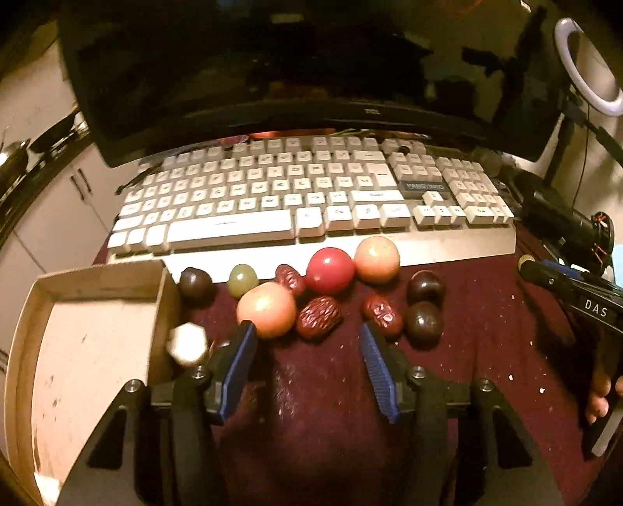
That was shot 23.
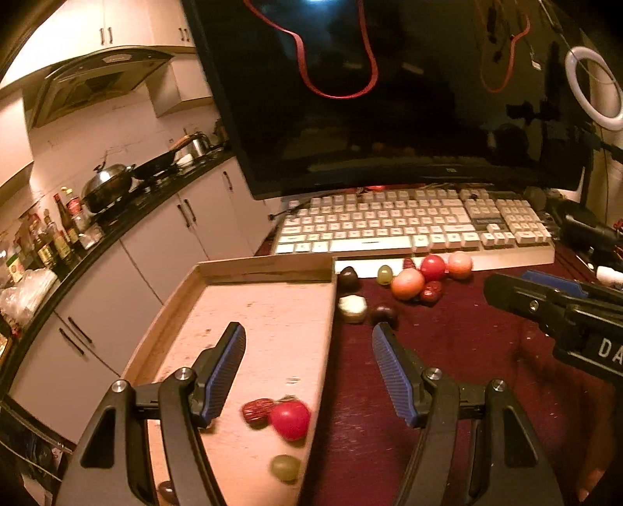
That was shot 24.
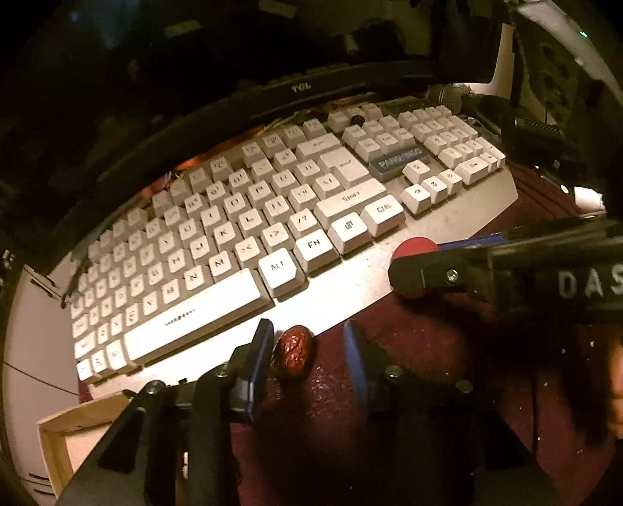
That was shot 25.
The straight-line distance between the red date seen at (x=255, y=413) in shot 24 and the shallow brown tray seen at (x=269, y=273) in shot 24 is 17.7 centimetres.
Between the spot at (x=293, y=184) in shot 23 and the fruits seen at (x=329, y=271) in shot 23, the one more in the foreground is the fruits seen at (x=329, y=271) in shot 23.
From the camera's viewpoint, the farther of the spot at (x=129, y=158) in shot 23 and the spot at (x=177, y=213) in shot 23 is the spot at (x=129, y=158) in shot 23.
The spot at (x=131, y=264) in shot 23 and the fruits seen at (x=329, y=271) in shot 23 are 13.8 centimetres apart.
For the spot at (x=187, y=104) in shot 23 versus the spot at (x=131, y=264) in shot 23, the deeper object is the spot at (x=187, y=104) in shot 23.
